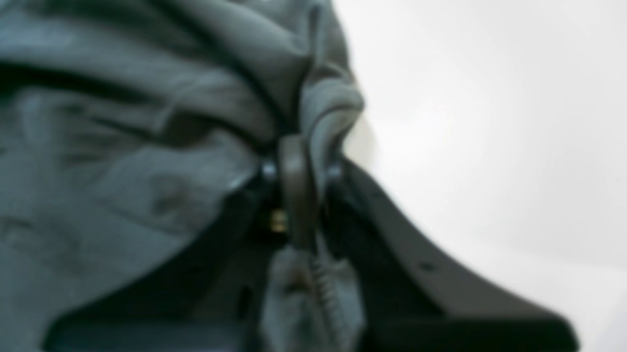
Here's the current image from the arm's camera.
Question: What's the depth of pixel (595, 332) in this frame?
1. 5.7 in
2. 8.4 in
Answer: 1

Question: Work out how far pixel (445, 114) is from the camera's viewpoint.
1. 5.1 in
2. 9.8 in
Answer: 1

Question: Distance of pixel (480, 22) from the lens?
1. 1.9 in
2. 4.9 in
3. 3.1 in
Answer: 2

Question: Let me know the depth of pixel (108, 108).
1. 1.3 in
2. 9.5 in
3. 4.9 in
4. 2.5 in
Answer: 3

